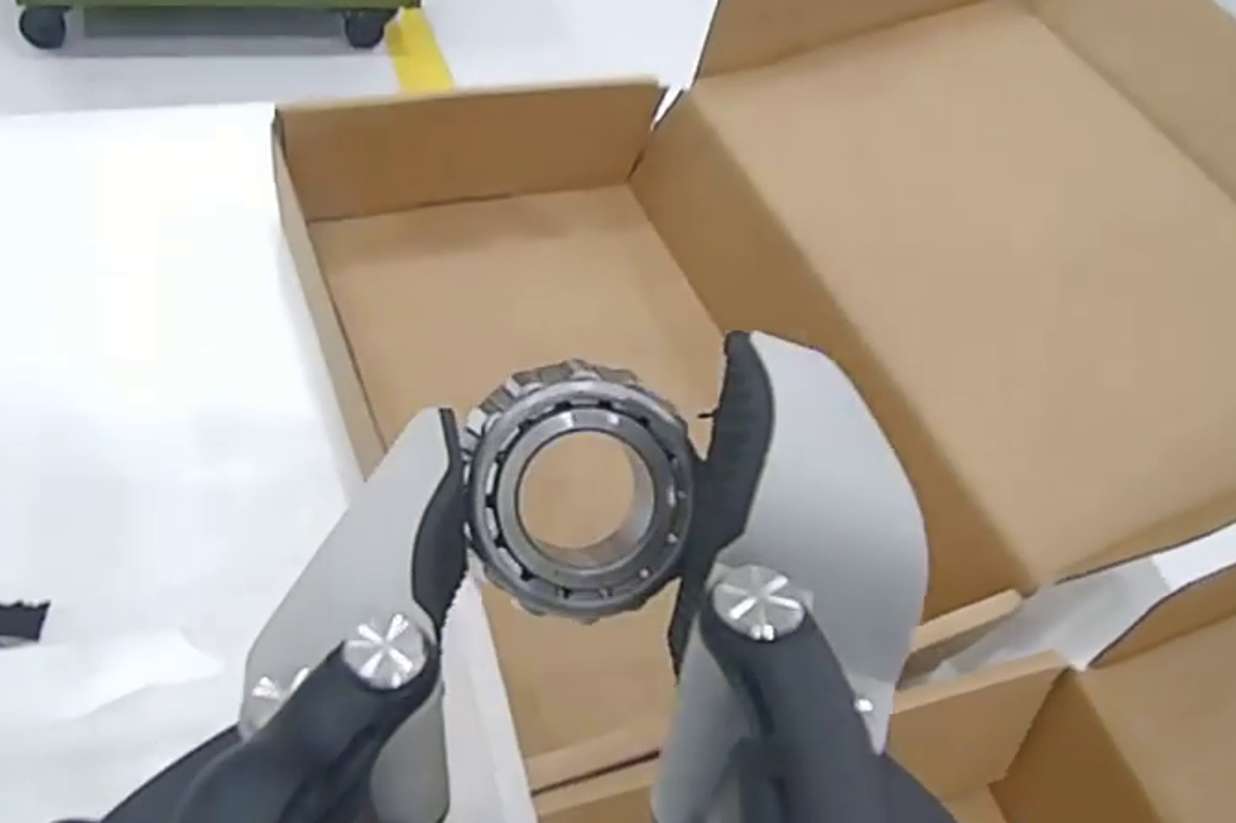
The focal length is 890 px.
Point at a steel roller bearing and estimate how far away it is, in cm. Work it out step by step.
Position in the image: (574, 397)
Edges: (580, 362), (580, 619)
Apparent size = 619 − 362 = 257 px
Physical size ≈ 3.6 cm
Distance from the camera = focal length × physical size / apparent size = 890 × 3.6 / 257 = 12.5 cm
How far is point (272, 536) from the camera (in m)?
0.36
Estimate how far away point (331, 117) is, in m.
0.41
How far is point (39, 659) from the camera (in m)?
0.32
